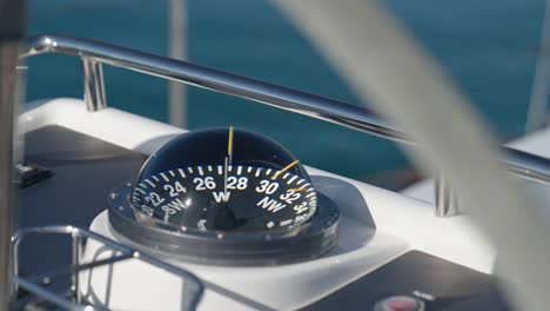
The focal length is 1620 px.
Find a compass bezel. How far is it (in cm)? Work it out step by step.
Position in the image: (223, 240)
Endpoints: (111, 226), (334, 243)
Apparent size = sqrt((334 - 111)**2 + (243 - 226)**2) = 224 px
Real size ~ 17.9 cm
Distance from the camera = focal length * real size / apparent size = 1620 * 17.9 / 224 = 129.5 cm
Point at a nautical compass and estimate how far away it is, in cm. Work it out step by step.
Position in the image: (225, 200)
Endpoints: (114, 191), (337, 212)
Apparent size = sqrt((337 - 114)**2 + (212 - 191)**2) = 224 px
Real size ~ 18.3 cm
Distance from the camera = focal length * real size / apparent size = 1620 * 18.3 / 224 = 132.3 cm
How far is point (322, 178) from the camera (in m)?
1.509
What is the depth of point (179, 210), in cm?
130.7
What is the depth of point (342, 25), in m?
0.699
